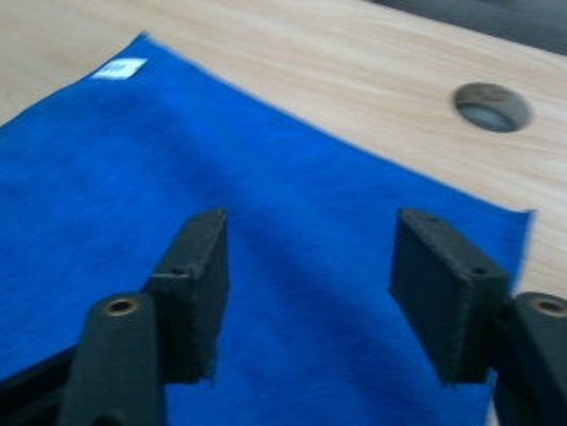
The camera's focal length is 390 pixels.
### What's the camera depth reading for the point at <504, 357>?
6.7 centimeters

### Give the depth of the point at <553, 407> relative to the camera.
5.0 centimeters

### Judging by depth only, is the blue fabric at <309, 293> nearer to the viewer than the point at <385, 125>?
Yes

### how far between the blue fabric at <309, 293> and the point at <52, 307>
11.5 centimeters

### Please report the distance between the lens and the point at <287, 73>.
27.2 centimeters

